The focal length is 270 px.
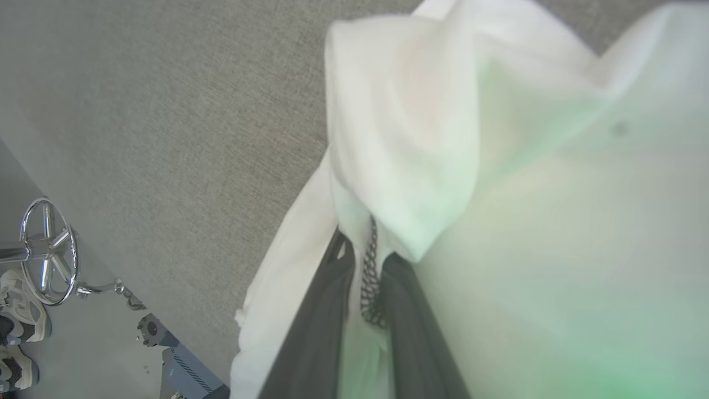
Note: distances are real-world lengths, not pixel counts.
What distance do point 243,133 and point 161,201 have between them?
0.228 ft

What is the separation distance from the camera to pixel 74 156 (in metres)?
0.181

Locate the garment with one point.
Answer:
(443, 139)

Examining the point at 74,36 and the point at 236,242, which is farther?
the point at 74,36

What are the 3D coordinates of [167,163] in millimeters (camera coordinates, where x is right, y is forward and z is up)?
(-105, 150, 20)

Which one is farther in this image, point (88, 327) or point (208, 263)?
point (88, 327)

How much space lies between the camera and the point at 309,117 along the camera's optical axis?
0.386 ft

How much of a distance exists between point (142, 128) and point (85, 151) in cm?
6.2

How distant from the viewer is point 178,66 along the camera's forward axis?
0.140 meters

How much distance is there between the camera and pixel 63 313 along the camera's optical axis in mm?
998

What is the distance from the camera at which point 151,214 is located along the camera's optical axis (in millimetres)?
157

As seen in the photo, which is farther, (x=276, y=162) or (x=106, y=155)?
(x=106, y=155)

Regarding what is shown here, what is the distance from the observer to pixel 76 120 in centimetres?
17.8

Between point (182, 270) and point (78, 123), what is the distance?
13.1 centimetres

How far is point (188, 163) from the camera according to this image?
0.474ft

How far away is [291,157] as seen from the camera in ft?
0.403

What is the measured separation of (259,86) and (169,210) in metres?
0.088

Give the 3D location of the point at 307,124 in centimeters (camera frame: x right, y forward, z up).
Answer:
(-2.1, 11.9, 3.2)
